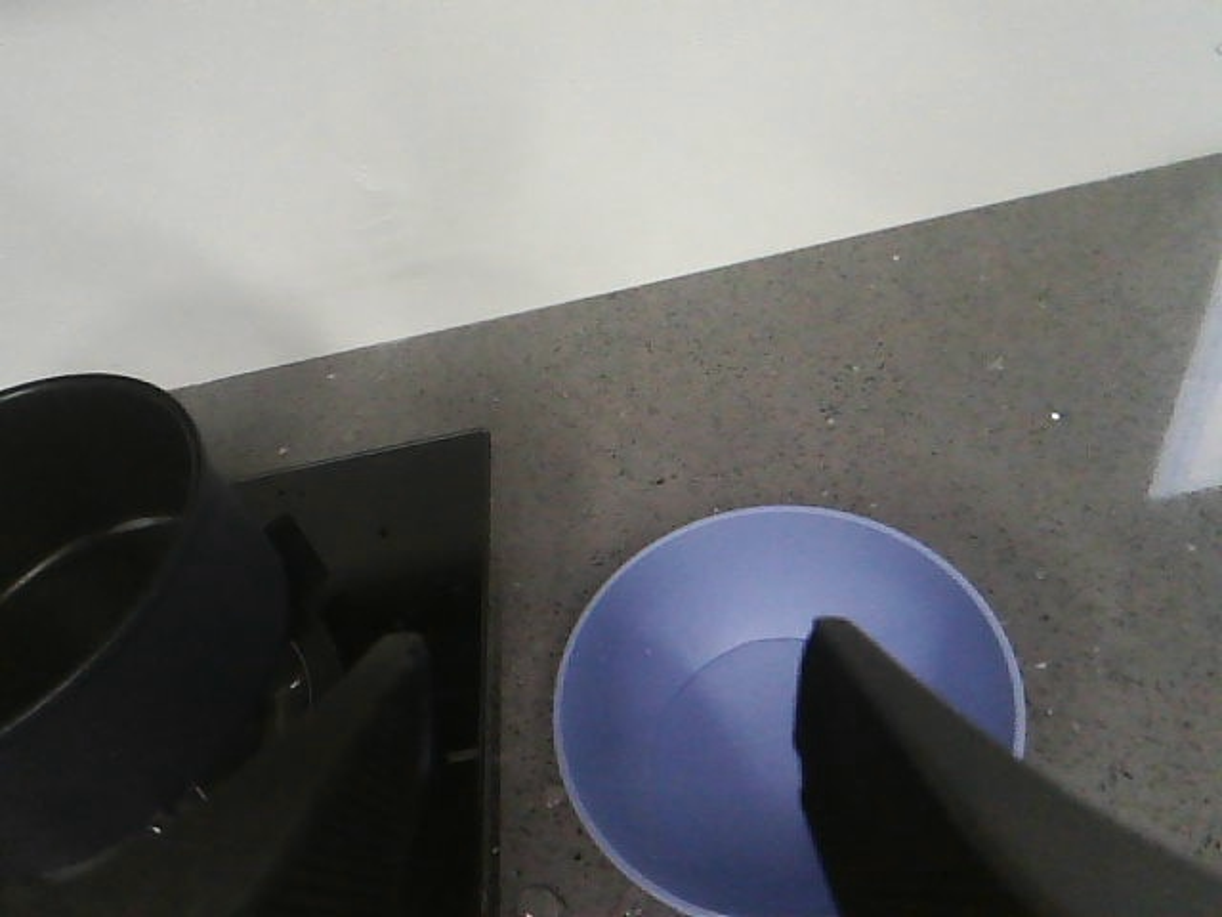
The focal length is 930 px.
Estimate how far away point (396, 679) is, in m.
0.098
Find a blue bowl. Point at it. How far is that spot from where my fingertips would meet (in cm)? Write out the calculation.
Where the fingertips would meet: pixel (624, 692), depth ≈ 11.7 cm
Blue bowl: pixel (676, 692), depth ≈ 37.0 cm
Forward = object depth − fingertip depth = 37.0 − 11.7 = 25.3 cm
Right of the fingertips ≈ 2.2 cm
Down from the fingertips ≈ 6.9 cm
Distance = √(forward² + right² + down²) = √(25.3² + 2.2² + 6.9²) = 26.3 cm
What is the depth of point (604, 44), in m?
0.469
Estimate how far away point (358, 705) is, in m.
0.092
